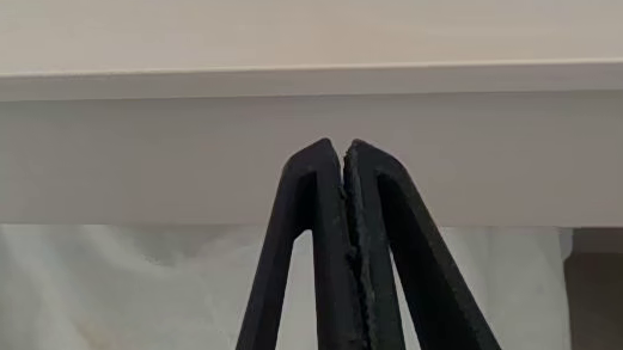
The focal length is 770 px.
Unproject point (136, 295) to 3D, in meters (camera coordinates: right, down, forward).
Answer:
(-0.136, 0.093, 0.592)

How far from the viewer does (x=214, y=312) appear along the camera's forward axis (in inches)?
23.41

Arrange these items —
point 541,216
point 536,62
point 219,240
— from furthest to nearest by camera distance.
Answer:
point 219,240
point 541,216
point 536,62

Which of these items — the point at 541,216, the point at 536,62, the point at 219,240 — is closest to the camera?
the point at 536,62

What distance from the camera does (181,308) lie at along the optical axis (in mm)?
596

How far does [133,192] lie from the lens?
0.387m

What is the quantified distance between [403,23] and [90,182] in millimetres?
170

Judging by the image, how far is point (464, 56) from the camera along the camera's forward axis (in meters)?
0.326

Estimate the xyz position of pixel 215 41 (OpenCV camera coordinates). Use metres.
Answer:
(-0.043, -0.059, 0.345)

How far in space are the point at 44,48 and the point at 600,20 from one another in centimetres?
24.5

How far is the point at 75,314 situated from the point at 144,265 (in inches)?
3.31

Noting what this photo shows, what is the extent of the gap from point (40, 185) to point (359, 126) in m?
0.165

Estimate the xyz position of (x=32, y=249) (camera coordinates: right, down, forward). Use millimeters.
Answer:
(-211, 56, 574)

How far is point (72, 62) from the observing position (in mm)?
340

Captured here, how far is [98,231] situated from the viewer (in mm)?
557

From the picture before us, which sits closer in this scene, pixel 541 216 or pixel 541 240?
pixel 541 216

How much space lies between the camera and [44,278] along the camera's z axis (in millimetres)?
590

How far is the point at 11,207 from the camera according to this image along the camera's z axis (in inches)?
15.77

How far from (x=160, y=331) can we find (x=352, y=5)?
13.70 inches

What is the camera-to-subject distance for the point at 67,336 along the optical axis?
0.623 m

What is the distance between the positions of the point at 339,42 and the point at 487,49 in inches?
2.45

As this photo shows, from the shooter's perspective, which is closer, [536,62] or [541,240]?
[536,62]

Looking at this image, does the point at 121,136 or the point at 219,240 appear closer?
the point at 121,136
